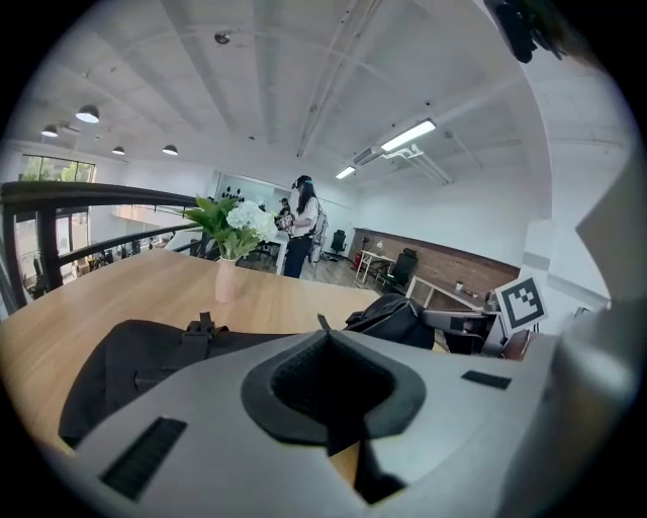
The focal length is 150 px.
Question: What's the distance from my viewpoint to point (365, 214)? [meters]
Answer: approximately 5.219 meters

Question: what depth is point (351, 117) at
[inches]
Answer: approximately 97.3 inches

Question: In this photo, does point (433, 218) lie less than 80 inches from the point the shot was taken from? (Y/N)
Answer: N

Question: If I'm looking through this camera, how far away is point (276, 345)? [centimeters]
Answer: approximately 7.9 centimeters

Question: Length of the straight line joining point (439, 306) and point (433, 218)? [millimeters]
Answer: approximately 1832 millimeters

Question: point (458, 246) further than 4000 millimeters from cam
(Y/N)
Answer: N

